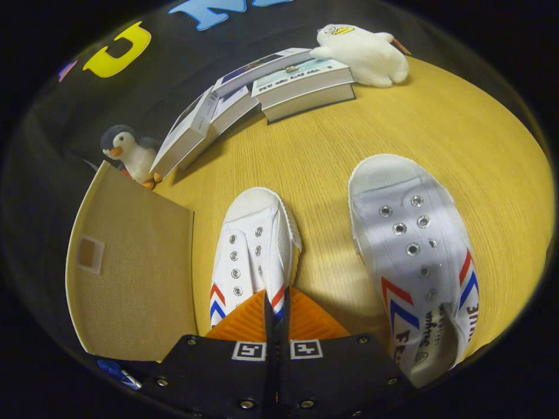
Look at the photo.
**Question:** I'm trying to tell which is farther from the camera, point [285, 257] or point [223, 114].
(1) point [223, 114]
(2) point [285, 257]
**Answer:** (1)

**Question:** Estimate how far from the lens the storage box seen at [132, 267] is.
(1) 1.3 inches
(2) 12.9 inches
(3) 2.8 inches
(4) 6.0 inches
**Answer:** (4)

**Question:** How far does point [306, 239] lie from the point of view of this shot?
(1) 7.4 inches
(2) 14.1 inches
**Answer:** (1)

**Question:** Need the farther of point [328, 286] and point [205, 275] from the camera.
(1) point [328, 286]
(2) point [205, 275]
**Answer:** (2)

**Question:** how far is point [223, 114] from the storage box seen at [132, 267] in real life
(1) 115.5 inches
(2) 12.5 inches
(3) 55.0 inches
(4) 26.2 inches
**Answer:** (2)

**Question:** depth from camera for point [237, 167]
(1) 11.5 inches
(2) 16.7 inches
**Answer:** (1)

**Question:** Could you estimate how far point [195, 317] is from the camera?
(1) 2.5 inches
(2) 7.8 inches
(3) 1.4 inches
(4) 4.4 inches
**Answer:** (2)

